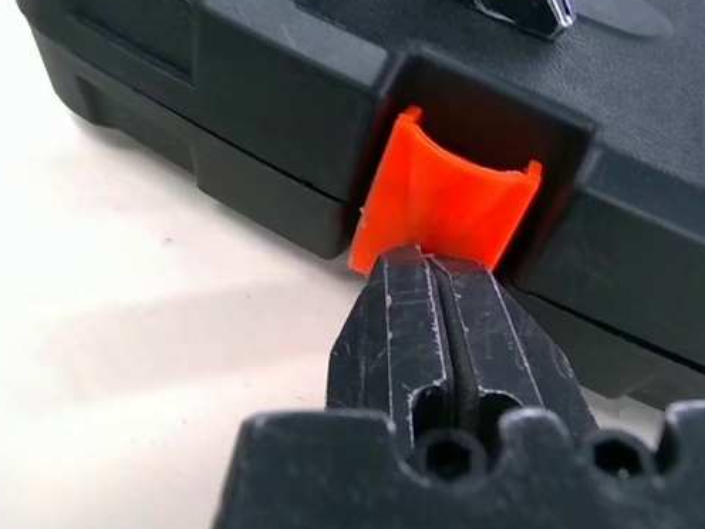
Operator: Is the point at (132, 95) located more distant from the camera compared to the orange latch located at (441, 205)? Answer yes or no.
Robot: Yes.
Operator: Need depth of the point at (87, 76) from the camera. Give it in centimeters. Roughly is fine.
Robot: Around 13 centimeters.
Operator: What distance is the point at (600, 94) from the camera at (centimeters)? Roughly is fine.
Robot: Approximately 10 centimeters.
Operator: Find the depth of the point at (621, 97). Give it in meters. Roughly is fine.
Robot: Looks like 0.10 meters.
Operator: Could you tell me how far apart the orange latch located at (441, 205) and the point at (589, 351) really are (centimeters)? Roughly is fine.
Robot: It comes to 5 centimeters.
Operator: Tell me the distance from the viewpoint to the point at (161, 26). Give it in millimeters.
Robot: It's 109 millimeters away.
